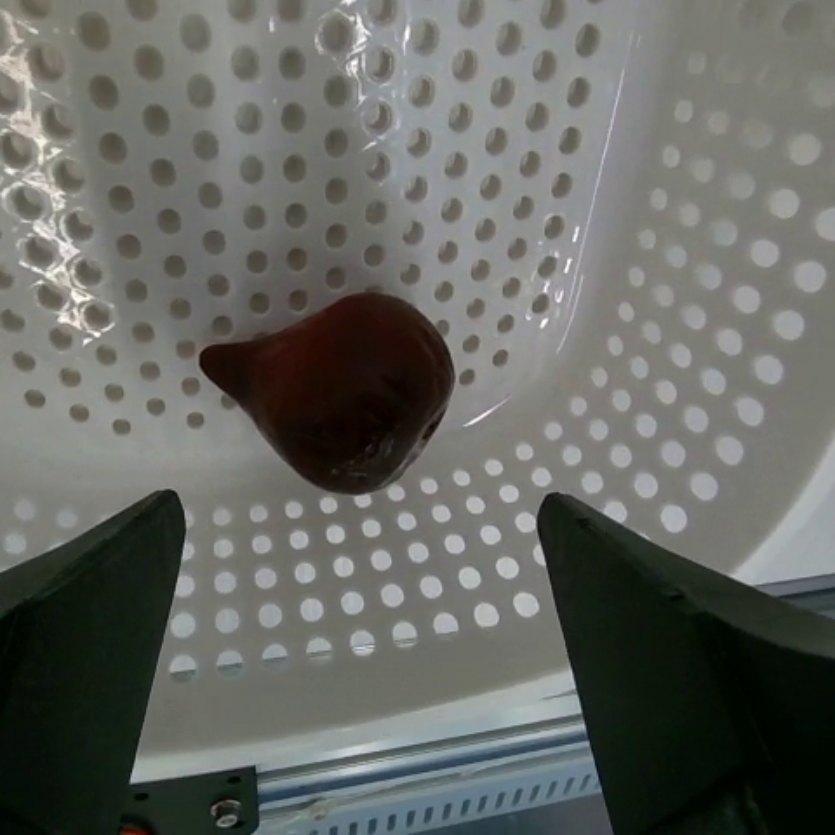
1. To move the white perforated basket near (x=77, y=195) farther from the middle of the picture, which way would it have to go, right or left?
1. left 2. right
1
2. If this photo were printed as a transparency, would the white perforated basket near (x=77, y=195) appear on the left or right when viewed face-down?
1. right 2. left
1
